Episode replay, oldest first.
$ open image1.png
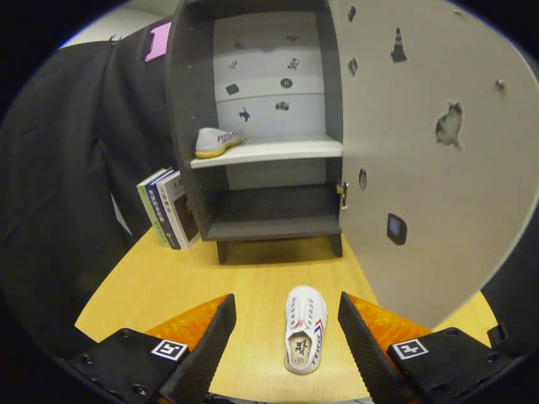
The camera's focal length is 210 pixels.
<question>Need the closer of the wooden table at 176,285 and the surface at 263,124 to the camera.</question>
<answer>The wooden table at 176,285 is nearer.</answer>
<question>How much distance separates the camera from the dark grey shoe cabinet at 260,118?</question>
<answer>61.9 cm, roughly.</answer>
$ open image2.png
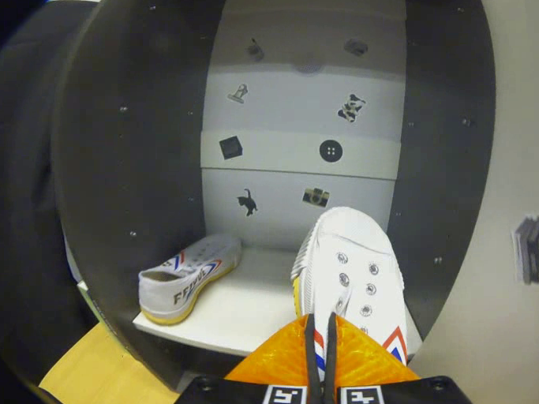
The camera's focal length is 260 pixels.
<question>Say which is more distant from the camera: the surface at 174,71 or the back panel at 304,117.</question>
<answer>I think the back panel at 304,117.</answer>
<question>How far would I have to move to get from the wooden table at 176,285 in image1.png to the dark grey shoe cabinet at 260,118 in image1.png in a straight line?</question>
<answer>Roughly 61.8 cm in a straight line.</answer>
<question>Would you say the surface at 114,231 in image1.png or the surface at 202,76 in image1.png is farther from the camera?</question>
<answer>I think the surface at 114,231 in image1.png.</answer>
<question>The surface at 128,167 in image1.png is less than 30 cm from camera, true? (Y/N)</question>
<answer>N.</answer>
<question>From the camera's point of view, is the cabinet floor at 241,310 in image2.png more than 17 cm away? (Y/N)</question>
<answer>Y.</answer>
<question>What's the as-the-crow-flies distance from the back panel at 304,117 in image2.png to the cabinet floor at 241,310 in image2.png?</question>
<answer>I'd say 34.1 cm.</answer>
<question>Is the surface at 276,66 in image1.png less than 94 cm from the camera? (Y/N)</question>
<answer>Y.</answer>
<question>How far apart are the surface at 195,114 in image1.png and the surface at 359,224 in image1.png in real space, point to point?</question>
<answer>Looks like 47.0 cm.</answer>
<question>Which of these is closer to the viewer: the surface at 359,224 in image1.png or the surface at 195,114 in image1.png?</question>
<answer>The surface at 359,224 in image1.png.</answer>
